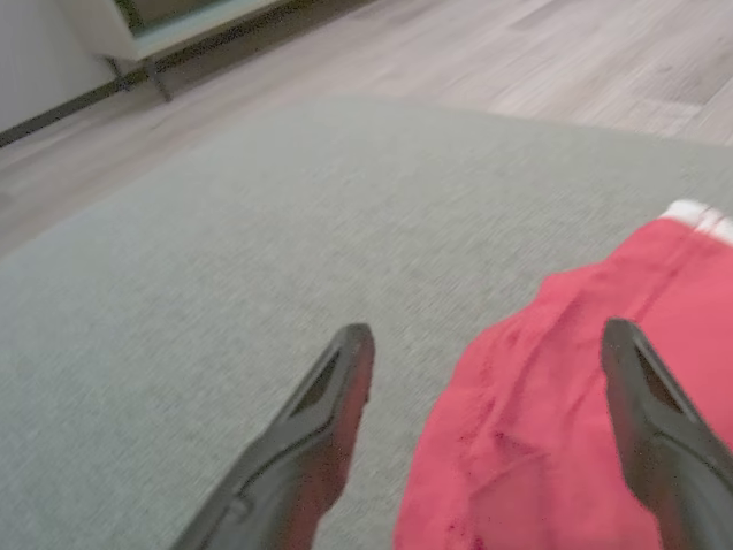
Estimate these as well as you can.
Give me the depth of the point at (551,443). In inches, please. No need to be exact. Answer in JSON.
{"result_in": 5}
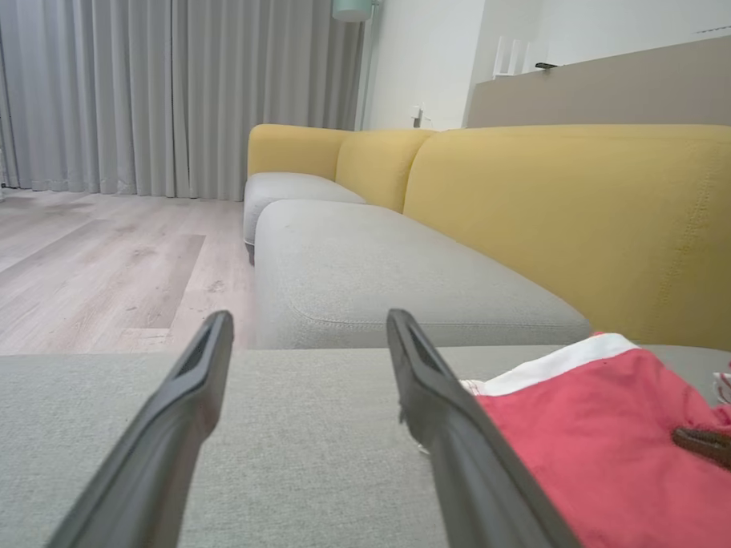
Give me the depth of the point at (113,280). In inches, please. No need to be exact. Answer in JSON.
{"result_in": 55}
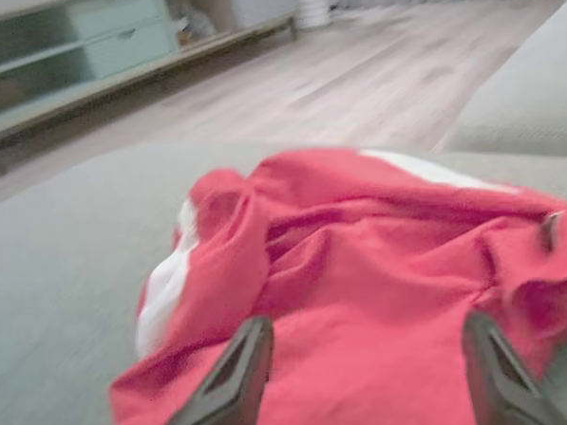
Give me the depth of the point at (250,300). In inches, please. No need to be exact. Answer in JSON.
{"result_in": 8}
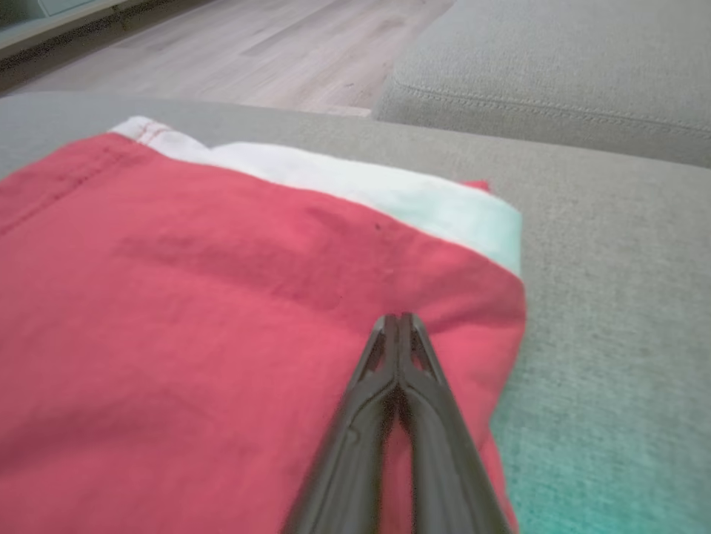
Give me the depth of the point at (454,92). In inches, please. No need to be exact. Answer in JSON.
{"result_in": 15}
